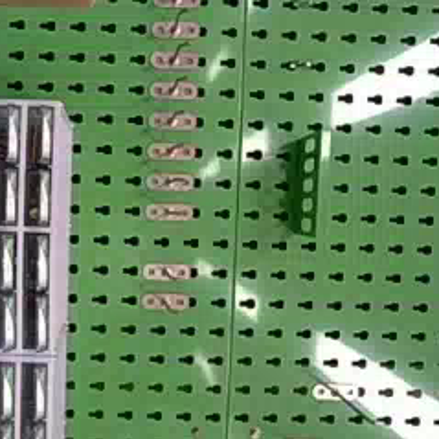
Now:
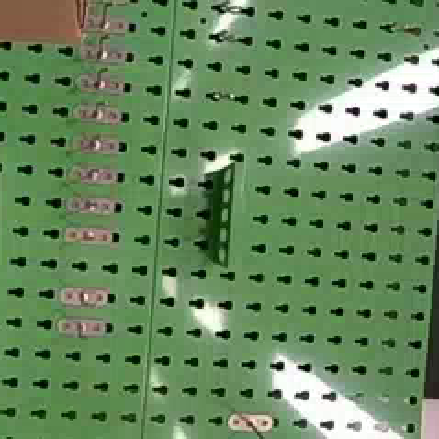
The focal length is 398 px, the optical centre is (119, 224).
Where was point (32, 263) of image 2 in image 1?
[114, 241]
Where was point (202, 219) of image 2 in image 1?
[282, 190]
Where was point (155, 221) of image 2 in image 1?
[234, 194]
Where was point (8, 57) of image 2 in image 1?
[82, 39]
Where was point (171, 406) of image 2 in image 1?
[256, 377]
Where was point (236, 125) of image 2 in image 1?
[313, 94]
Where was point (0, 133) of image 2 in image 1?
[79, 114]
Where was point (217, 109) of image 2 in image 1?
[293, 78]
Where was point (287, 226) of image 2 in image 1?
[368, 194]
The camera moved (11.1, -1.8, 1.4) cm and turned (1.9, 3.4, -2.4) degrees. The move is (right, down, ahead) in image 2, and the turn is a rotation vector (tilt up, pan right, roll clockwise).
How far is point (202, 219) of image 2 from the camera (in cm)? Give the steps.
Match in image 1: (282, 190)
Lens distortion: small
With the camera's turn undone = (282, 190) rotated by (-1.9, -3.4, 2.4) degrees = (256, 210)
Parallax in x = 256 - 202 = 54 px
Pixels from centre = 256 - 119 = 137 px
Depth = (focal length * move right - pixels from centre * move ahead) / parallax = (398 * 11.1 - 137 * 1.4) / 54 = (4417.8 - 191.8) / 54 = 4226 / 54 = 78.3 cm
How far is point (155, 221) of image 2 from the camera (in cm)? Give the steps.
Match in image 1: (234, 194)
Lens distortion: small
With the camera's turn undone = (234, 194) rotated by (-1.9, -3.4, 2.4) degrees = (209, 212)
Parallax in x = 209 - 155 = 54 px
Pixels from centre = 209 - 119 = 90 px
Depth = (focal length * move right - pixels from centre * move ahead) / parallax = (398 * 11.1 - 90 * 1.4) / 54 = (4417.8 - 126) / 54 = 4291.8 / 54 = 79.5 cm
